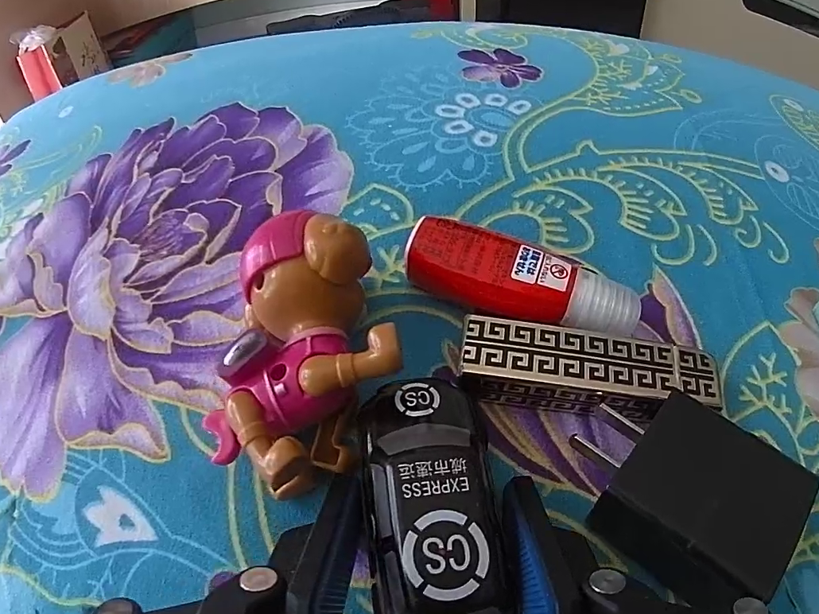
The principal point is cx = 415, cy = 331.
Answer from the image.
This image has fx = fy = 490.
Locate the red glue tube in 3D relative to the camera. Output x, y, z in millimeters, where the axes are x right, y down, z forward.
(20, -25, 143)

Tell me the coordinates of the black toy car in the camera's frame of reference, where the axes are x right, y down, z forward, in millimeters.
(2, 42, 96)

